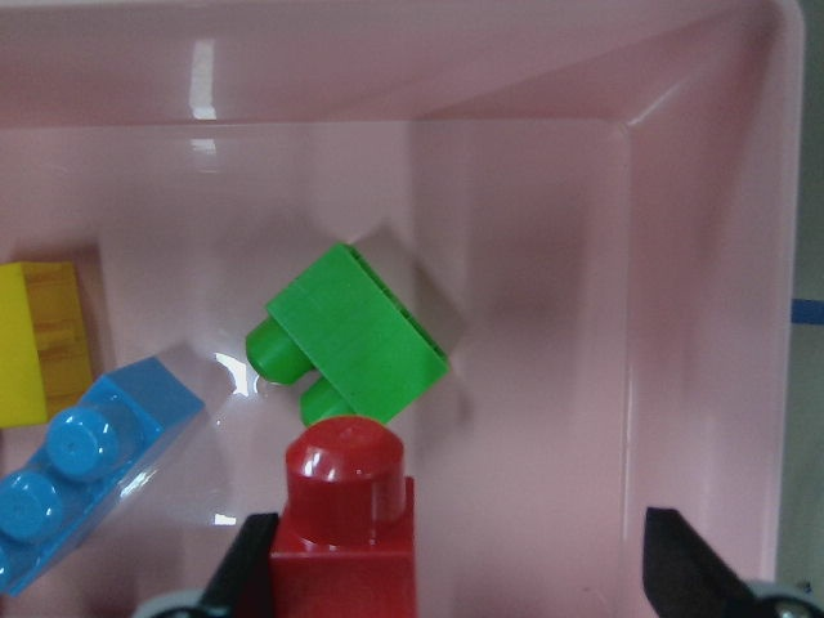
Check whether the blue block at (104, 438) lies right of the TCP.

no

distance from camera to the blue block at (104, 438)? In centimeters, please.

about 20.5 cm

